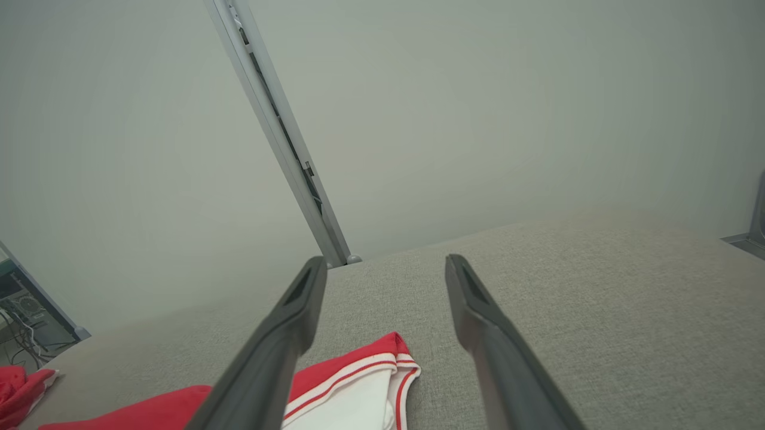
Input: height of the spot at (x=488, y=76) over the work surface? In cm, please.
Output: 20.1
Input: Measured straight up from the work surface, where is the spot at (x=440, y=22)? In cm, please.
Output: 31.3
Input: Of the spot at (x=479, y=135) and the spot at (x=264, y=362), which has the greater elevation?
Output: spot at (x=264, y=362)
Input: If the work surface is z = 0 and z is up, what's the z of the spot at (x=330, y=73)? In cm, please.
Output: 28.8
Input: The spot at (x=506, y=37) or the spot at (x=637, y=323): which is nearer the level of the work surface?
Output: spot at (x=637, y=323)
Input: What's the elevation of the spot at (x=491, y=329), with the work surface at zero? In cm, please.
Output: 13.6
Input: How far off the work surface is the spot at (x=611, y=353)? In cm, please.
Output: 0.0
